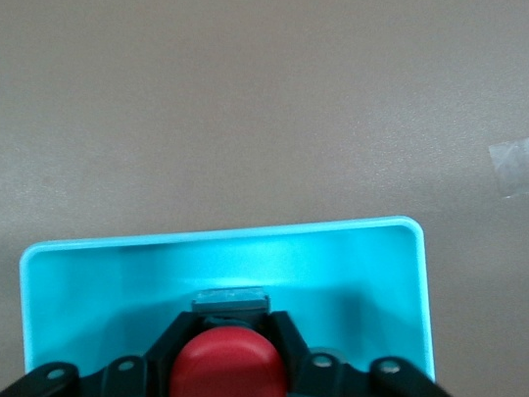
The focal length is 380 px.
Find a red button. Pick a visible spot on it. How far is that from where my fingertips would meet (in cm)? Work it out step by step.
Where the fingertips would meet: pixel (234, 331), depth ≈ 16.4 cm
Red button: pixel (228, 374), depth ≈ 11.2 cm
Forward = object depth − fingertip depth = 11.2 − 16.4 = -5.2 cm
Right of the fingertips ≈ 0.1 cm
Down from the fingertips ≈ -0.7 cm
Total distance = √(forward² + right² + down²) = √((-5.2)² + 0.1² + (-0.7)²) = 5.2 cm
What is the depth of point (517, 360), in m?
0.20
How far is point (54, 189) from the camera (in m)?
0.20
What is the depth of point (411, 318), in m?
0.14
